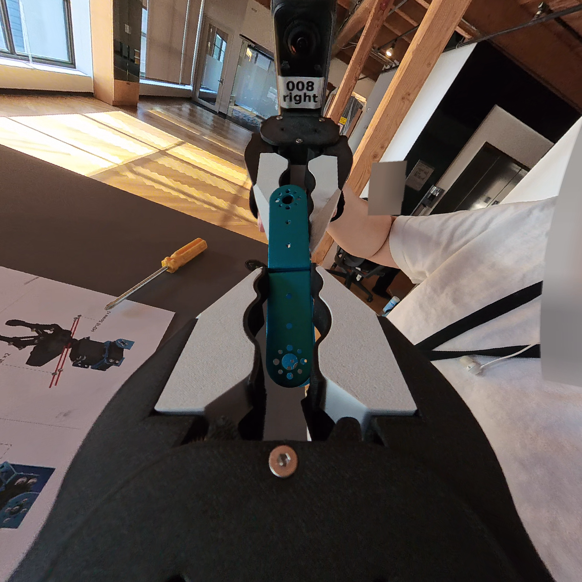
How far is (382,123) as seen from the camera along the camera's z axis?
72.16 inches

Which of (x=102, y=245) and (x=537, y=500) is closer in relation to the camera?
(x=537, y=500)

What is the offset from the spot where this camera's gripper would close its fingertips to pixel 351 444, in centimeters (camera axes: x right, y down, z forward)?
(1.4, 4.7, -10.0)

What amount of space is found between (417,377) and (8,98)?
5.237 meters

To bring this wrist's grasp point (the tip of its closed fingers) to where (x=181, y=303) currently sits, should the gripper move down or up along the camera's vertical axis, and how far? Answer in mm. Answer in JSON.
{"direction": "down", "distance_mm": 27}

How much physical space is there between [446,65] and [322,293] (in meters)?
5.459

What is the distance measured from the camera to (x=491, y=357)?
0.263 metres

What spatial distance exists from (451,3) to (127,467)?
2.488 meters

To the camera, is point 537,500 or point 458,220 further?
point 458,220

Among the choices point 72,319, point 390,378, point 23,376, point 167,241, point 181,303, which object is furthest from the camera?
point 167,241

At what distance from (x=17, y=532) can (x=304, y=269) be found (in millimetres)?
177

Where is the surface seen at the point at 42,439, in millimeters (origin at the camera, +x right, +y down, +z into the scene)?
(-133, 79, 130)

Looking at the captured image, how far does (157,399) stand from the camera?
6.6cm

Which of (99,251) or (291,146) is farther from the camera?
(99,251)

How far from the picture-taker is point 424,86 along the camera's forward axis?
4087 millimetres

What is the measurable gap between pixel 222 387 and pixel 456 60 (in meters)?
5.358

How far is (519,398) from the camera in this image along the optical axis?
230 mm

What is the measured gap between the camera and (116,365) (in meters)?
0.173

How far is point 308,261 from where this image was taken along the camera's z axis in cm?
14.3

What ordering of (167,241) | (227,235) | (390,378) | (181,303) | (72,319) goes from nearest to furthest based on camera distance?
(390,378) < (72,319) < (181,303) < (167,241) < (227,235)

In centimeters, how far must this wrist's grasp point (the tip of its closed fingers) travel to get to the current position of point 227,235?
24.7

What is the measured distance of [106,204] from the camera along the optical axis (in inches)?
12.13

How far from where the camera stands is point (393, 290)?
3209mm

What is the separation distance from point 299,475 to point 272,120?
26.9 centimetres

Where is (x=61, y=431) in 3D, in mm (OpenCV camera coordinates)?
(-127, 78, 136)

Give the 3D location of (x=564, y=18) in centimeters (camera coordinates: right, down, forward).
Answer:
(303.2, -301.5, 270.6)

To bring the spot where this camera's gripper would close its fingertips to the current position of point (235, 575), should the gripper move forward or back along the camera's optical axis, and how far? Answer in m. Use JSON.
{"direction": "back", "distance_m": 0.115}
